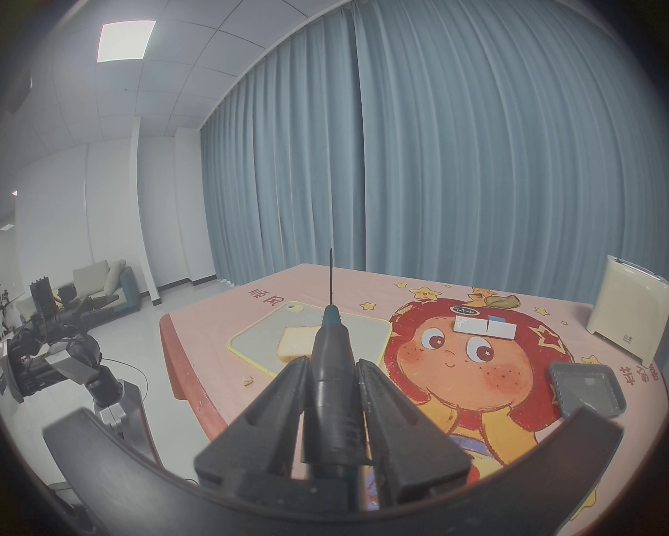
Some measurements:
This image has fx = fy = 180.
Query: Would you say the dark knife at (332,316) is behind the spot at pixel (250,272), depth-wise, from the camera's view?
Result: nope
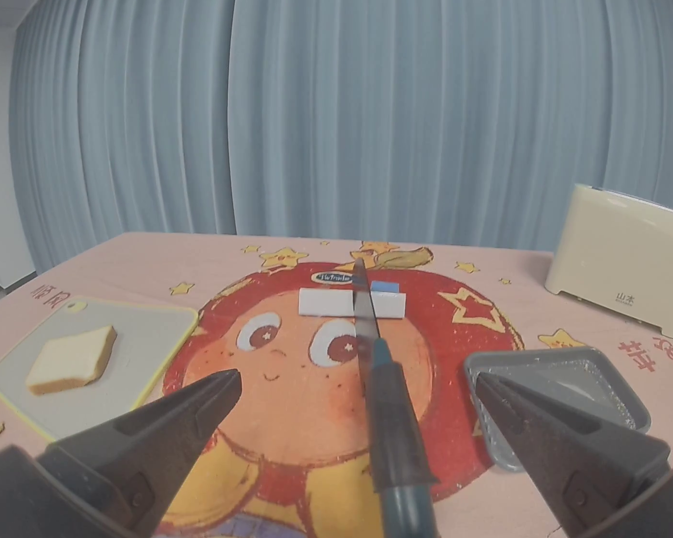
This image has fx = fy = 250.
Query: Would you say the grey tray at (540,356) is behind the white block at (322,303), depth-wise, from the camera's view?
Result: nope
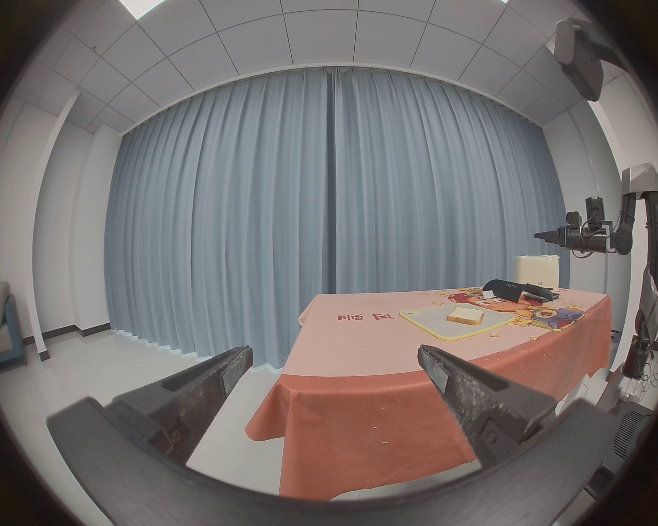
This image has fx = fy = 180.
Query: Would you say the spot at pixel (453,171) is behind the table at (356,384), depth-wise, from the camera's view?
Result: yep
